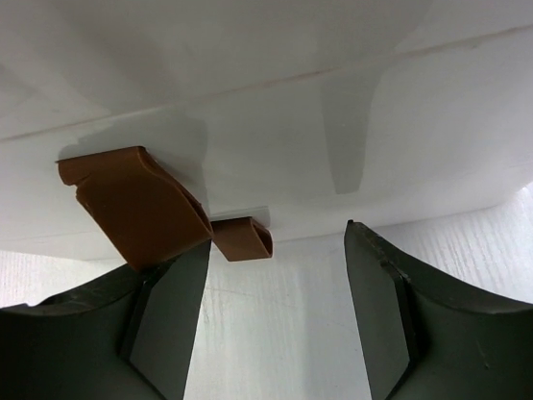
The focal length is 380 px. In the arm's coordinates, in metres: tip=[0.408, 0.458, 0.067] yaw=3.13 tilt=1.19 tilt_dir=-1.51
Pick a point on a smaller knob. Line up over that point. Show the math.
Smaller knob: pixel (242, 238)
Where the gripper would land: (275, 229)
Gap right in the picture ≈ -0.012 m
Gap up in the picture ≈ -0.004 m
Picture right, in the arm's axes = (cos(yaw), sin(yaw)) = (cos(3.13), sin(3.13)) = (-1.000, 0.012)
Picture up, in the arm's axes = (-sin(yaw), cos(yaw)) = (-0.012, -1.000)
Move = gap right · picture right + gap up · picture up = -0.012 · (-1.000, 0.012) + (-0.004) · (-0.012, -1.000) = (0.012, 0.004) m
Target = tip + move = (0.408, 0.458) + (0.012, 0.004) = (0.420, 0.462) m
Length of the move = √(0.012² + 0.004²) = 0.013 m
Already lined up (within 0.02 m)? 0.013 < 0.02, so yes
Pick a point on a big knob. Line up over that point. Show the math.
Big knob: pixel (130, 205)
Where the gripper would land: (275, 229)
Gap right in the picture ≈ -0.019 m
Gap up in the picture ≈ -0.008 m (measured in the arm's xy plane; from this camera angle, the point appears above the landing spot)
Picture right, in the arm's axes = (cos(yaw), sin(yaw)) = (cos(3.13), sin(3.13)) = (-1.000, 0.012)
Picture up, in the arm's axes = (-sin(yaw), cos(yaw)) = (-0.012, -1.000)
Move = gap right · picture right + gap up · picture up = -0.019 · (-1.000, 0.012) + (-0.008) · (-0.012, -1.000) = (0.019, 0.008) m
Target = tip + move = (0.408, 0.458) + (0.019, 0.008) = (0.427, 0.466) m
Length of the move = √(0.019² + 0.008²) = 0.021 m
Already lined up (within 0.02 m)? 0.021 ≥ 0.02, so no
